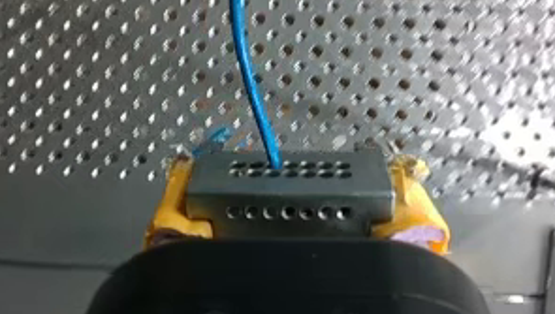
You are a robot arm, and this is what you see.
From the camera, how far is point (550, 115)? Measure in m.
0.374 metres
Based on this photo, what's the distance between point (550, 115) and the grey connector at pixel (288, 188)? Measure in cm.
31.4 centimetres
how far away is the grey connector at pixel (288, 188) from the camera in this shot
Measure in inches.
4.7 inches
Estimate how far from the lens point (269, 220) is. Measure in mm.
120 millimetres
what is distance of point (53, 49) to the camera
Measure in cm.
39.3 centimetres
